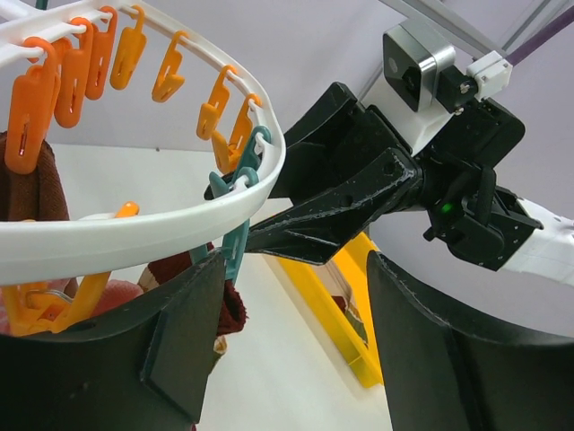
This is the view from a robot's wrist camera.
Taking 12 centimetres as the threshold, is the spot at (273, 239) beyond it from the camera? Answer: yes
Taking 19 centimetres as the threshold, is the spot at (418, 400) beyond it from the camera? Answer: no
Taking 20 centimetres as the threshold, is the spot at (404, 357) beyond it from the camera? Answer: no
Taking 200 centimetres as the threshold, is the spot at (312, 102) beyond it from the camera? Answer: no
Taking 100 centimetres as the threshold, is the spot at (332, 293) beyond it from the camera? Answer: no
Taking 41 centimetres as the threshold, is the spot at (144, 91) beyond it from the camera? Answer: yes
